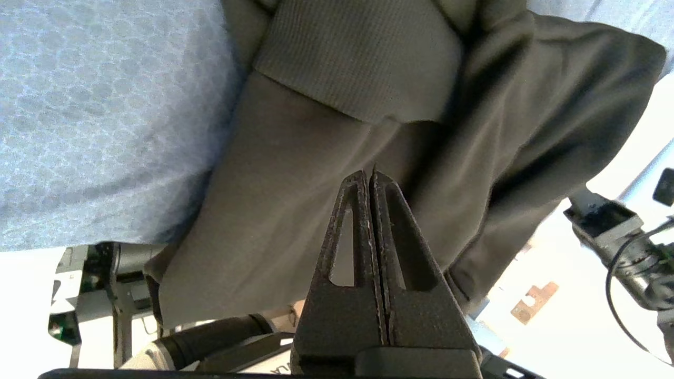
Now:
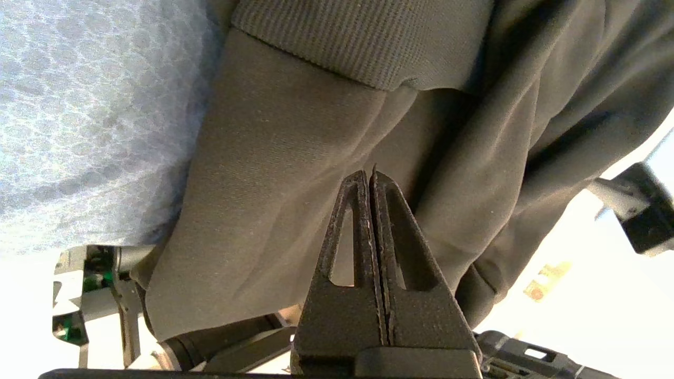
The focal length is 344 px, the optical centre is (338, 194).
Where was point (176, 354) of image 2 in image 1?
[170, 353]
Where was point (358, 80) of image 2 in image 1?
[349, 115]
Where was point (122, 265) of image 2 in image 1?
[120, 267]
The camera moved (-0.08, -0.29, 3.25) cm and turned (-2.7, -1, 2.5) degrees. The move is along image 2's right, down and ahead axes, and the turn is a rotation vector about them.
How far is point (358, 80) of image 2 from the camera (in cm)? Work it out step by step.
Match in image 1: (349, 115)
Lens distortion: small
With the camera's turn undone = (349, 115) rotated by (2.7, 1, -2.5) degrees = (351, 97)
Shift in y = 97 - 80 = 17 px
Pixels from centre = 97 - 194 = -97 px
Depth = (focal length * move down - pixels from centre * move ahead) / shift = (344 * (-0.29) - (-97) * 3.25) / 17 = (-99.76 - (-315.25)) / 17 = 215.49 / 17 = 12.7 cm
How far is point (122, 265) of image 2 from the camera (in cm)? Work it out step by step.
Match in image 1: (120, 267)
Lens distortion: small
With the camera's turn undone = (120, 267) rotated by (2.7, 1, -2.5) degrees = (133, 259)
Shift in x = 133 - 122 = 11 px
Pixels from centre = 133 - 338 = -205 px
Depth = (focal length * move right - pixels from centre * move ahead) / shift = (344 * (-0.08) - (-205) * 3.25) / 11 = (-27.52 - (-666.25)) / 11 = 638.73 / 11 = 58.1 cm
